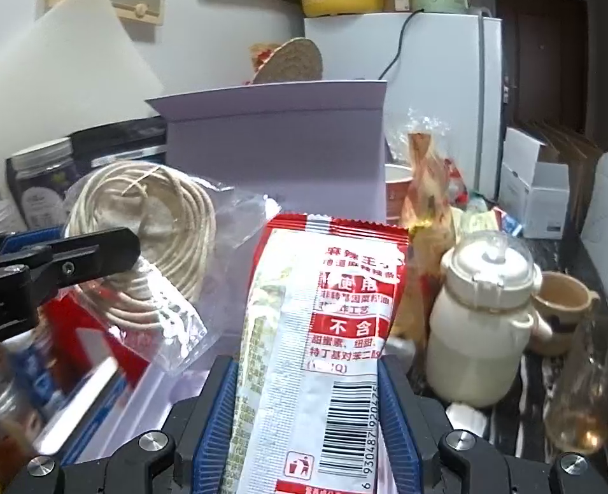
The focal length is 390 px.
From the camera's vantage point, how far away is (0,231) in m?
0.244

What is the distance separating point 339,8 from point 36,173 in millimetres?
847

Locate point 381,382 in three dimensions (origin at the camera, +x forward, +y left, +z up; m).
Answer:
(0.107, -0.023, -0.039)

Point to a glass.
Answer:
[596,381]

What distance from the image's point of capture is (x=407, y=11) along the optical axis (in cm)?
88.4

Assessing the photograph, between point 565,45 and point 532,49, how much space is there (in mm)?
340

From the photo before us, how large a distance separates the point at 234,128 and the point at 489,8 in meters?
3.649

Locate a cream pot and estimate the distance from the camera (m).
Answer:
[487,310], 0.292 m

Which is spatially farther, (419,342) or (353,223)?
(419,342)

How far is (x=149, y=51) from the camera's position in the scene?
585 mm

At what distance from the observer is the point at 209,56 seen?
0.739 metres

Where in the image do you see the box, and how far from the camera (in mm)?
(277, 144), 372 mm

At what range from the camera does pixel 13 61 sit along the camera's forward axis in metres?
0.347

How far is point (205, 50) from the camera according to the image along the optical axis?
720 mm

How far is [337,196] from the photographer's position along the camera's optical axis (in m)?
0.366

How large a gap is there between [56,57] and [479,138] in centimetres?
89.8

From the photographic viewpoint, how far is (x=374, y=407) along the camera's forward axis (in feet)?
0.353

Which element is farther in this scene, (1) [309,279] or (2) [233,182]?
(2) [233,182]

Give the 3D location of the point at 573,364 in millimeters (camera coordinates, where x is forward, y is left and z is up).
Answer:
(264, -229, -97)

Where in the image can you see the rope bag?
(142, 234)
